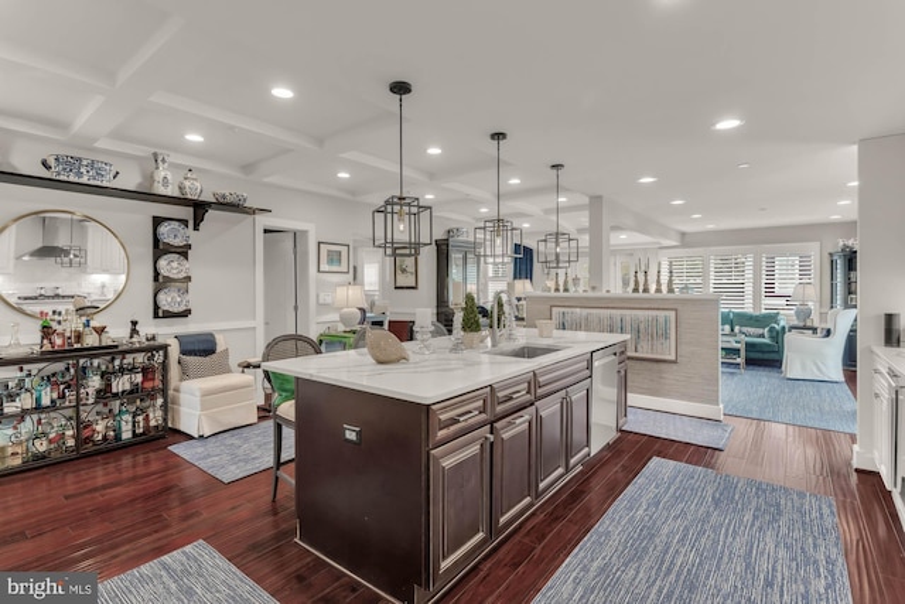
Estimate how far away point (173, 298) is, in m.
4.590
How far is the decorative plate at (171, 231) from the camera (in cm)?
457.0
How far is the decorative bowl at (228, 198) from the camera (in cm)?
470.3
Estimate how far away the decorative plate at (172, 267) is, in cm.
458.6
